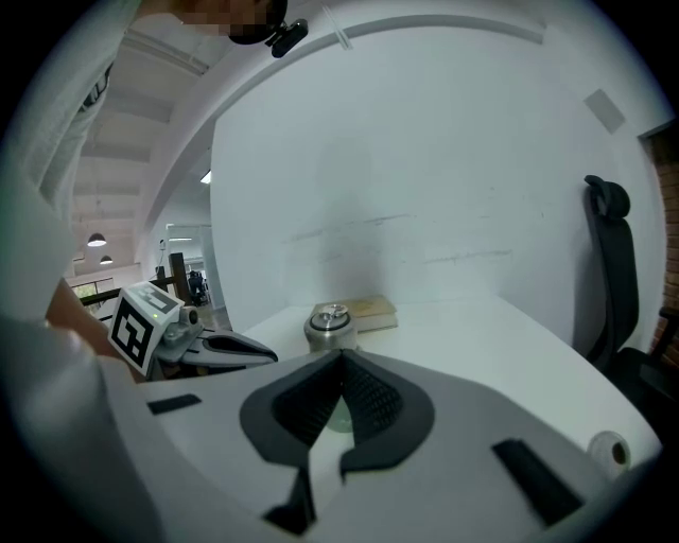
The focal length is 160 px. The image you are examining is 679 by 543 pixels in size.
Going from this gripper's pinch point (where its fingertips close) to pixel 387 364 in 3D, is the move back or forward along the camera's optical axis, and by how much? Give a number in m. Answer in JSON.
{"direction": "back", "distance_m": 0.021}

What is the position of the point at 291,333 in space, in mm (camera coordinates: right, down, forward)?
(-146, 181, 437)

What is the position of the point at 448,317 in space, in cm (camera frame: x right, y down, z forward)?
(28.2, 12.3, 37.2)

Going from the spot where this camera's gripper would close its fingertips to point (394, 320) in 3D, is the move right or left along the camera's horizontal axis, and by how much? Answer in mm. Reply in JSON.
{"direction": "right", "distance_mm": 138}

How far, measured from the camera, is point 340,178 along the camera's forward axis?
1.744 ft

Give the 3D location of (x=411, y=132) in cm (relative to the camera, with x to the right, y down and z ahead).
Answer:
(23.7, -47.7, 42.2)

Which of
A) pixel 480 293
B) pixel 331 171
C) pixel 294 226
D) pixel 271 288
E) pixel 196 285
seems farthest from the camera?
pixel 196 285

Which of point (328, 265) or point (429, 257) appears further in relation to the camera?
point (328, 265)

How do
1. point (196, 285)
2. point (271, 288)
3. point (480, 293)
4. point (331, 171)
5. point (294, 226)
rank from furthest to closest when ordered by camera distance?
point (196, 285) > point (271, 288) > point (294, 226) > point (331, 171) > point (480, 293)

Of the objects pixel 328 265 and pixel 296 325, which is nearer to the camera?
pixel 296 325

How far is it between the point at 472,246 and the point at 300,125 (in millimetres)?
826

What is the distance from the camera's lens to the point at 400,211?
480mm

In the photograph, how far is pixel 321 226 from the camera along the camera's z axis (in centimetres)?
58.0

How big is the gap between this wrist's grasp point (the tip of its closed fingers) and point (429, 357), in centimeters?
24.5

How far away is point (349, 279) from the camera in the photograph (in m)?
0.570

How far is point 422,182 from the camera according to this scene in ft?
1.452

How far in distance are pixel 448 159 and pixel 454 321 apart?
49.5 cm

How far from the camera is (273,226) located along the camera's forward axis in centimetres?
66.1

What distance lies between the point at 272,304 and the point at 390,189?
697 millimetres

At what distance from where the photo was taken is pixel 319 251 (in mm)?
597

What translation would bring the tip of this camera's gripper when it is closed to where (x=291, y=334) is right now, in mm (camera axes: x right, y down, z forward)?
(-137, 128, 323)

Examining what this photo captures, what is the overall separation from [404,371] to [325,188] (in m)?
0.609

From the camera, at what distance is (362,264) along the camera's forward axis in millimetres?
547

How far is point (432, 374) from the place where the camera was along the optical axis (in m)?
0.068

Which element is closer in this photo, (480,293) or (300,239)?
(480,293)

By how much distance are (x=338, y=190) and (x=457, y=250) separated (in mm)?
447

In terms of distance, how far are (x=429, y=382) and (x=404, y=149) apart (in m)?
0.621
